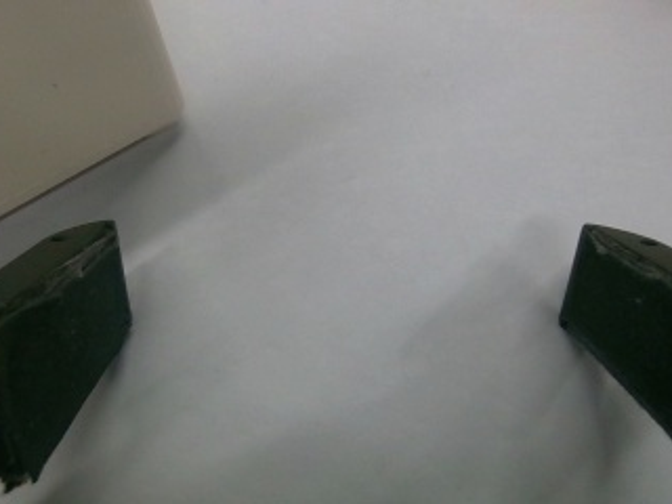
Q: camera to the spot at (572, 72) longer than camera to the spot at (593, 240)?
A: Yes.
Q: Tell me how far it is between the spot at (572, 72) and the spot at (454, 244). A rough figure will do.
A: I'd say 67 mm.
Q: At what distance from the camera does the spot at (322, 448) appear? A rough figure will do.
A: I'd say 82 mm.
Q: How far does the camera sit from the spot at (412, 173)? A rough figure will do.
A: It's roughly 109 mm from the lens.
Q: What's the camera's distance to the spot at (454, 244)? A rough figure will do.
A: 102 mm.
